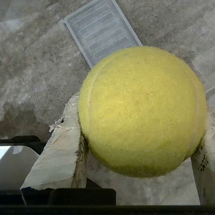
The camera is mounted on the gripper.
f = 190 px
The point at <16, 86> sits 0.686 m from the camera.
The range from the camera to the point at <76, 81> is 0.655 m.
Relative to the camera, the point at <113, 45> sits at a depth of 0.644 m.
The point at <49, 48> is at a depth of 0.678 m.
